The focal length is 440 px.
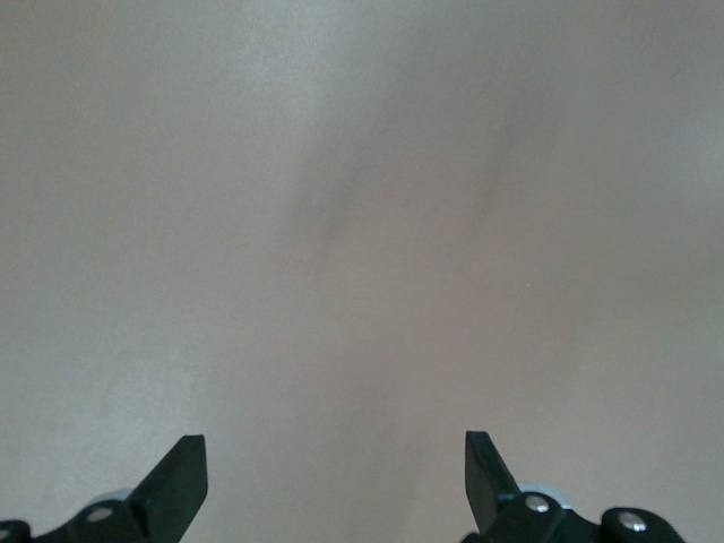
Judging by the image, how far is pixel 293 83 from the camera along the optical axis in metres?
0.279

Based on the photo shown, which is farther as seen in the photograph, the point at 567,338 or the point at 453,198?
the point at 567,338

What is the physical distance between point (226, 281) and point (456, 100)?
19.7 cm

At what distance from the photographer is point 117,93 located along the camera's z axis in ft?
0.862

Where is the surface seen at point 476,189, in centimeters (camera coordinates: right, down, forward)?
(7.9, -6.1, 31.0)

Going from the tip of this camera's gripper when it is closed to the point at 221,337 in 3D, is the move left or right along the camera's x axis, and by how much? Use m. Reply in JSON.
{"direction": "left", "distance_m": 0.086}

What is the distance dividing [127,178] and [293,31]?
0.456 ft

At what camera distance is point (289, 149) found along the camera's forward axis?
28.4cm

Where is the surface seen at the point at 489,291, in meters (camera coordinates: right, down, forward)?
(0.091, 0.011, 0.321)

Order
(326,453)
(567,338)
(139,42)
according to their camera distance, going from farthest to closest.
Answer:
(567,338)
(326,453)
(139,42)

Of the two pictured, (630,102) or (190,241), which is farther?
(630,102)

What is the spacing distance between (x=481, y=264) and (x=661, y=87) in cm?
19.0

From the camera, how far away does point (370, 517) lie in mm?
326

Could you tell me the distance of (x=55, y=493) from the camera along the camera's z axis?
0.933 ft

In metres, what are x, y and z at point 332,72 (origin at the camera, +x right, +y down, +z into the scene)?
(-0.022, -0.132, 0.283)

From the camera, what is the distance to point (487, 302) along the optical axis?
1.055 ft

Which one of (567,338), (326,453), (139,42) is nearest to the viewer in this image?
(139,42)

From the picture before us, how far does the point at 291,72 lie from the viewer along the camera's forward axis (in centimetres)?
27.8

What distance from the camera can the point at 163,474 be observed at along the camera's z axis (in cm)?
12.3

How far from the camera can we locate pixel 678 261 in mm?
346

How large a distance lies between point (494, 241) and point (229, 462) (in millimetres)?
244

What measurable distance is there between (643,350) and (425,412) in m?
0.185

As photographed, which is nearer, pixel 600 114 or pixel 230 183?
pixel 230 183

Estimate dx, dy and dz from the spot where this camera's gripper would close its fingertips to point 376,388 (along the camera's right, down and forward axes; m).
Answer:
(0.018, 0.018, 0.151)

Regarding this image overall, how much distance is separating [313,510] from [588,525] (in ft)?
0.849

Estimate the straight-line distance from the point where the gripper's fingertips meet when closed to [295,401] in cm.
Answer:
14.8

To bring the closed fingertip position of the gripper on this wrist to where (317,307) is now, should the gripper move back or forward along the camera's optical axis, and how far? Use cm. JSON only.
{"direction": "forward", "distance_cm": 13.6}
